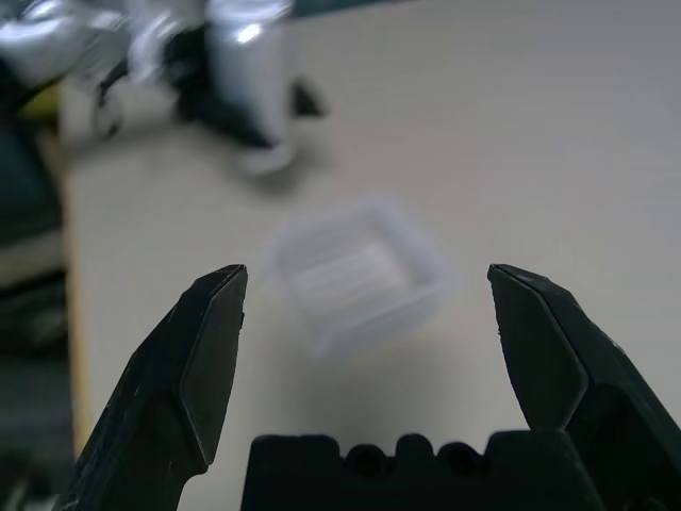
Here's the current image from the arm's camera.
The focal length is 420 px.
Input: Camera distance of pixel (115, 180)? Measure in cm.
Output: Maybe 37.9 cm.
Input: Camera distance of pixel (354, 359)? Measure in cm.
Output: Maybe 25.9 cm.
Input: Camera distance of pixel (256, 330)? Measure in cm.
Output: Maybe 27.6 cm.
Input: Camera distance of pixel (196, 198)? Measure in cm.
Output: Maybe 35.7 cm.
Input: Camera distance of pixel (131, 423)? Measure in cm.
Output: Maybe 6.7 cm.
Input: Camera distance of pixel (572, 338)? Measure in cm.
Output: Maybe 8.3 cm.
